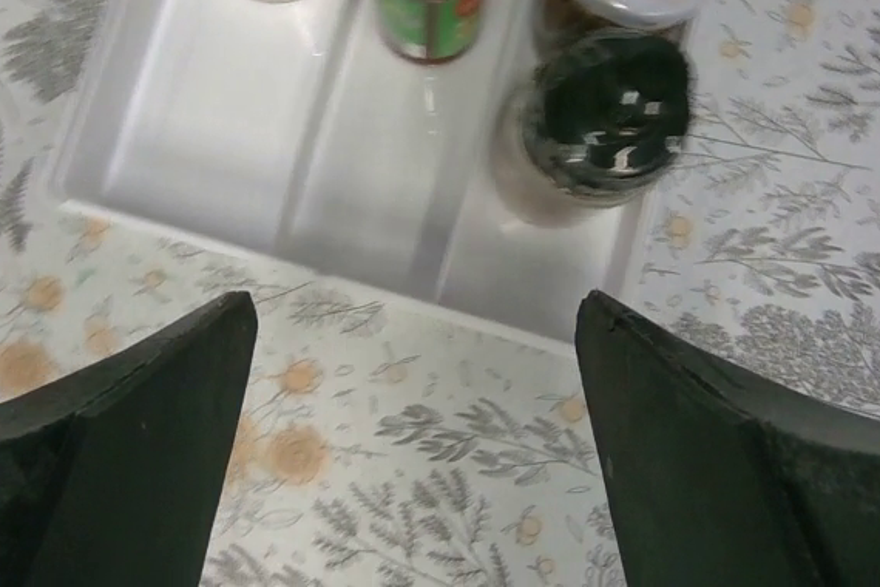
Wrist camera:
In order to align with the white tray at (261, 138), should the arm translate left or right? left
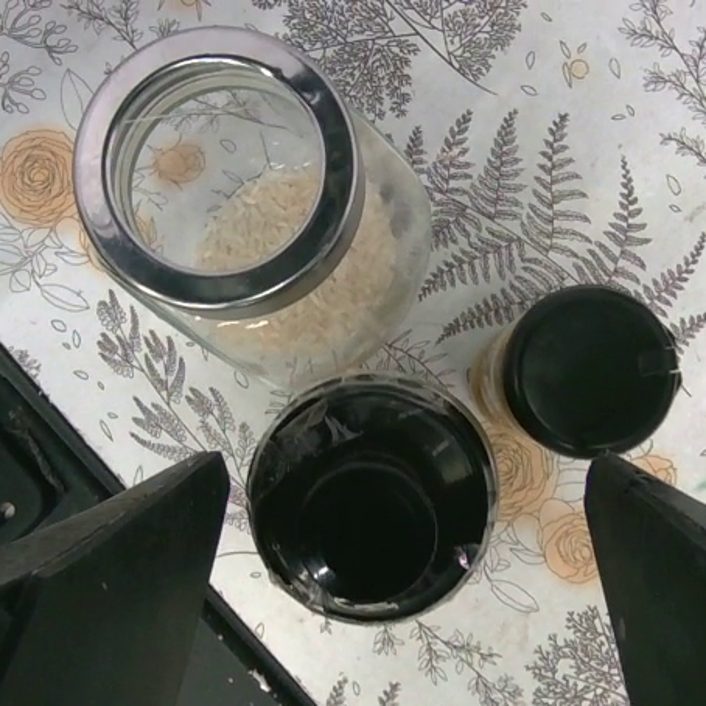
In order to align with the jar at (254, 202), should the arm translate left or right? left
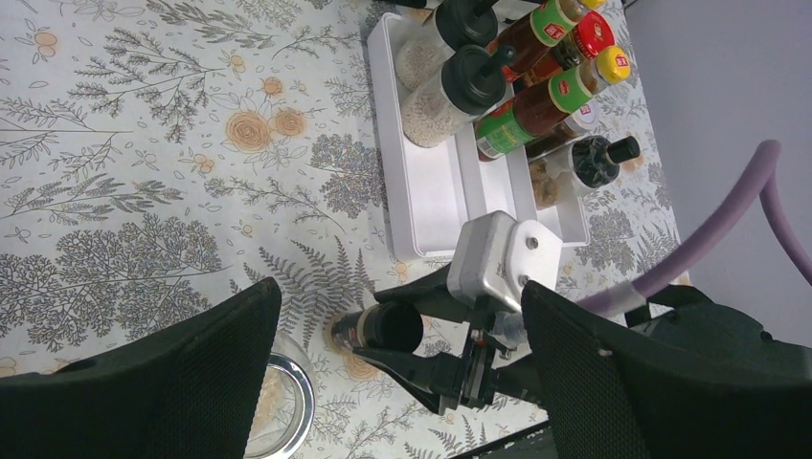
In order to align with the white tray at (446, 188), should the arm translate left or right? right
